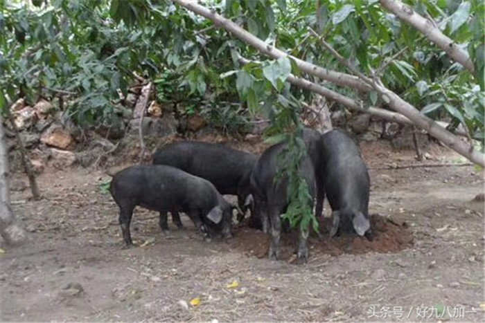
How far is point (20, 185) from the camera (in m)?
8.05
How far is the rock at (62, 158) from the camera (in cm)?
885.2
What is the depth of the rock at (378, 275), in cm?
440.2
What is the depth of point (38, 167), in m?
8.71
